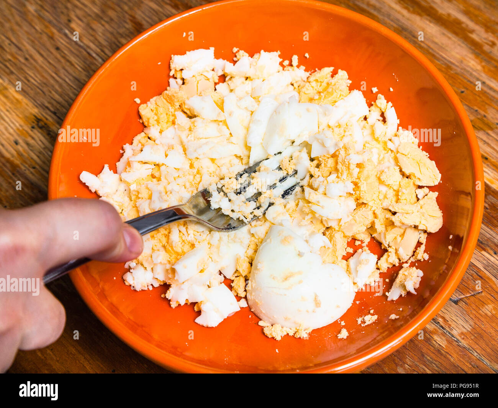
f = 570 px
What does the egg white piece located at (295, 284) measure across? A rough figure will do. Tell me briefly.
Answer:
Best guess: 5 cm.
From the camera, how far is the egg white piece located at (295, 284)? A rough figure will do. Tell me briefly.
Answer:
Estimated at 25 cm.
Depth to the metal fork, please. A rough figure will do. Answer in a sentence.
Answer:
Its depth is about 25 cm.
